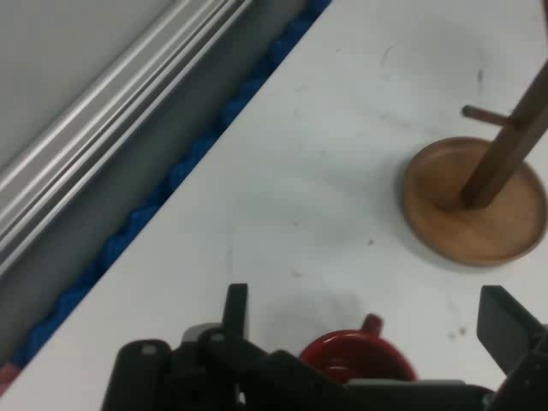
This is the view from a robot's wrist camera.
<question>Measure how much further back the spot at pixel [442, 98] is relative to the spot at pixel [313, 276]. Round it.</question>
<answer>5 in.</answer>
<question>Please tell me the depth of the spot at pixel [345, 133] as seen from the camera. Round it.</question>
<answer>24 in.</answer>
<question>Range to the spot at pixel [316, 104]? Round it.</question>
<answer>24 in.</answer>
<question>depth from camera for the spot at pixel [126, 239]
Round it.</question>
<answer>28 in.</answer>
<question>Is the spot at pixel [369, 202] less than 52 in away from where the picture was taken? Reply YES or NO.</question>
<answer>YES.</answer>
